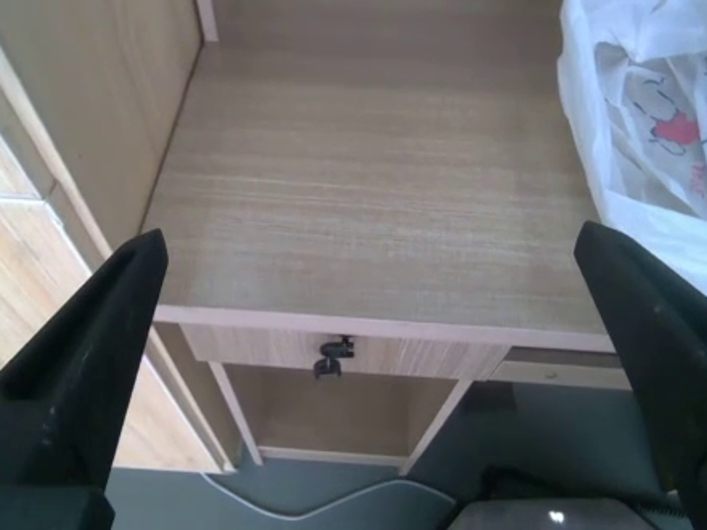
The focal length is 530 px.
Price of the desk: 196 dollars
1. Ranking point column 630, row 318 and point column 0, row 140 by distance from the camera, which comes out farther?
Point column 0, row 140.
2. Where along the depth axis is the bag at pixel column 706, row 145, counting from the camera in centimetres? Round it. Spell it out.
Fifty-one centimetres.
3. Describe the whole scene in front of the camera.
Two black gripper fingers reach in from the left and right over a light wood-grain desk with a white plastic bag at its right side. A small black object sits at the desk's front edge, above an open compartment. Below, a pale cable runs across the grey-green floor.
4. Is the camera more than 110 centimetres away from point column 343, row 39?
No.
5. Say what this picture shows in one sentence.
The picture shows a mostly empty wood-grain desk seen from above between two dark gripper fingers, with a white plastic bag on the right.
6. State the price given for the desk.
The desk is priced at 196 dollars.
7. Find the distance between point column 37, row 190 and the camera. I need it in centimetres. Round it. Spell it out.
Twenty-nine centimetres.
